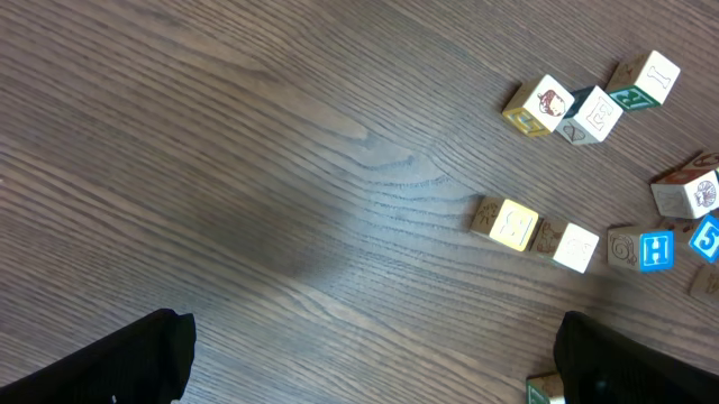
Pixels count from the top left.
To push the blue-edged cube located at [640, 248] off the nearer of the photo's left and right edges, which side of it do I poke, right or left?
A) right B) left
Answer:
B) left
With the camera looking straight north, which compass direction, west or east, leads from the yellow cube located at [506, 220] toward the blue-edged cube located at [640, 248]?
A) west B) east
Answer:
B) east
Were the yellow cube located at [506, 220] exchanged with an item placed at the very middle of the picture, in which direction, left or right, would the yellow cube located at [506, 220] be carried?
A) left B) right
Answer:
A) left
